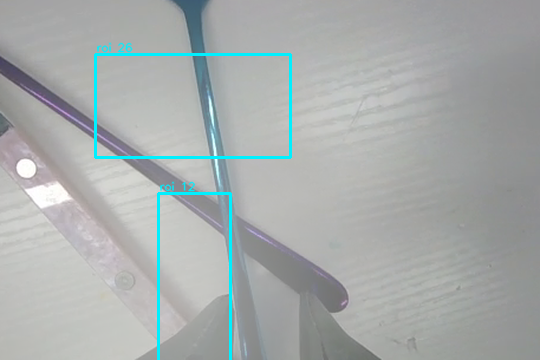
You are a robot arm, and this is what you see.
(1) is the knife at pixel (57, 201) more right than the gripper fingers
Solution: No
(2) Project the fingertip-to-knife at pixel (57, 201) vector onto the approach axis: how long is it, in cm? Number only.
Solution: 2.7
